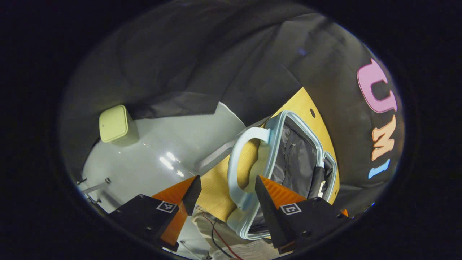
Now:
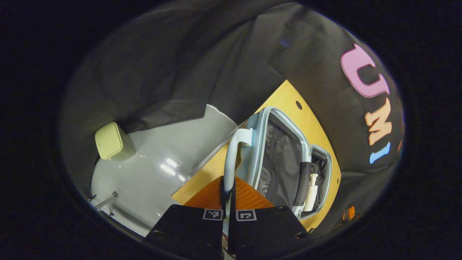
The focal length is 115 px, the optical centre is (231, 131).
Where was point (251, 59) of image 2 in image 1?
[271, 62]
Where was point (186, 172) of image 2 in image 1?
[187, 167]
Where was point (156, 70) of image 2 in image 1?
[177, 58]
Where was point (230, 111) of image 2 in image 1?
[240, 112]
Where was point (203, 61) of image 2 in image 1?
[225, 58]
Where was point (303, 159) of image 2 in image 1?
[317, 164]
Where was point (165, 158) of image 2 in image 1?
[169, 150]
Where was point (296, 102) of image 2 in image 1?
[311, 109]
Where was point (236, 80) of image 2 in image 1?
[253, 81]
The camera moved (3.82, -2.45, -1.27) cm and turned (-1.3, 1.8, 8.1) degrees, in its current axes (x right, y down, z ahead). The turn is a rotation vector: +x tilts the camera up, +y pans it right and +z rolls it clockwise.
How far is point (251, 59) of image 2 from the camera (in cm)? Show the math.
Same point in image 1: (271, 62)
Lens distortion: too large to triangulate
Depth ≈ 56.4 cm
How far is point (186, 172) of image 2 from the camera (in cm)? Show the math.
Same point in image 1: (187, 167)
Lens distortion: too large to triangulate
Depth ≈ 79.1 cm
